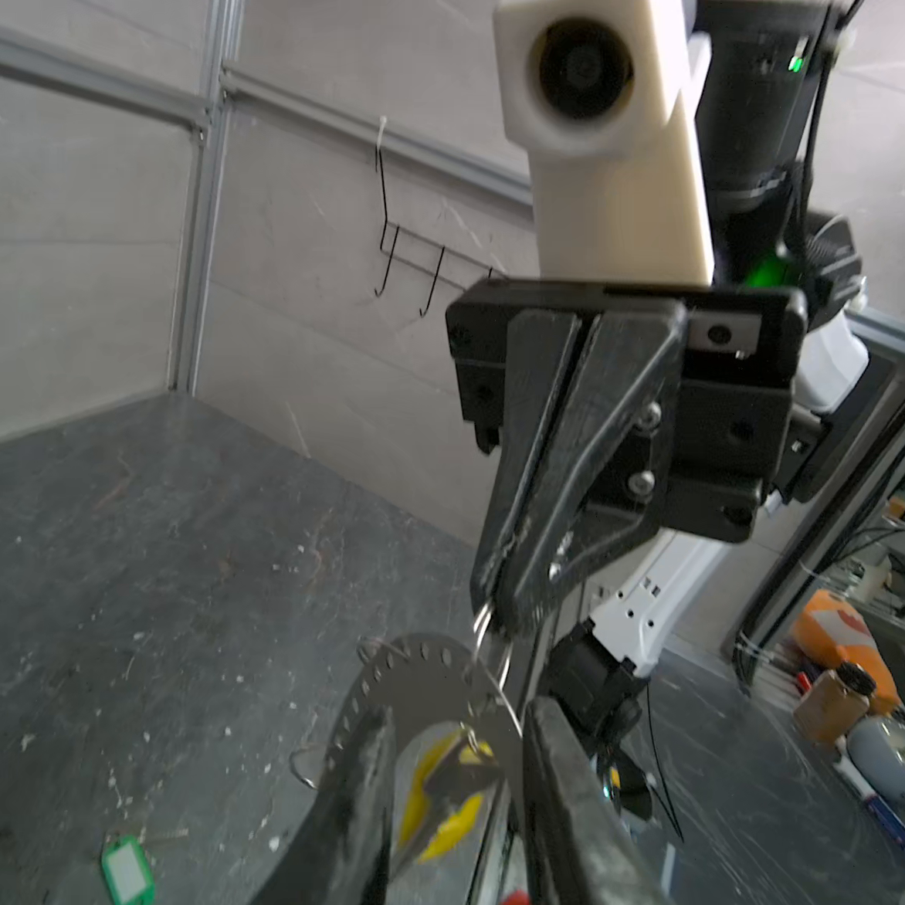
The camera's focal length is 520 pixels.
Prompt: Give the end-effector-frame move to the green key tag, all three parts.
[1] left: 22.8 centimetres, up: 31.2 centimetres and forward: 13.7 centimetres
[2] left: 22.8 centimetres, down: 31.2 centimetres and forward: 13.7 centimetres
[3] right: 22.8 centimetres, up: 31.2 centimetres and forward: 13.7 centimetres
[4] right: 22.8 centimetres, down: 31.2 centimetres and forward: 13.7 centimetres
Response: [2]

